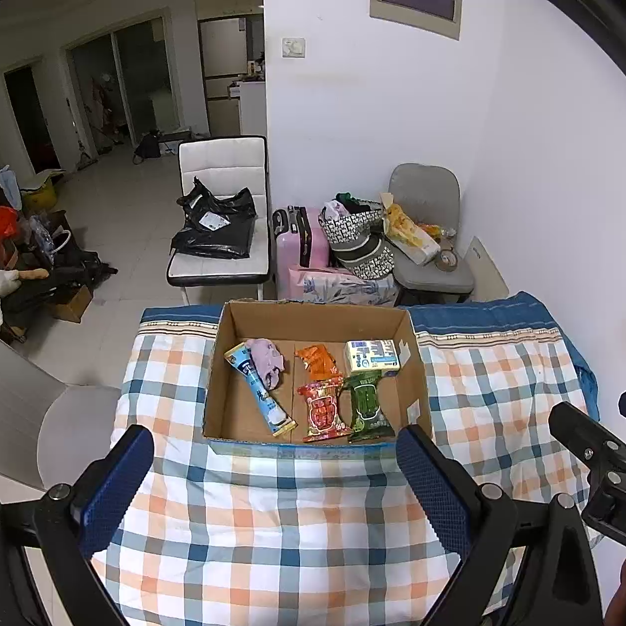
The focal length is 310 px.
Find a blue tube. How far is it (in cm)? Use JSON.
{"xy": [259, 391], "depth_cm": 51.3}
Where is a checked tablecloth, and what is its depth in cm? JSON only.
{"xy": [271, 528], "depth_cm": 40.8}
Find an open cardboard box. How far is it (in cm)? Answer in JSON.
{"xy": [418, 379], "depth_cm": 46.8}
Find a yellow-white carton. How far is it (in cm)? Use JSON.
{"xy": [372, 355], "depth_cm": 53.9}
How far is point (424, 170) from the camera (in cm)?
113.7
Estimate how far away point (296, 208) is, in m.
1.35
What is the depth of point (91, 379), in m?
1.41
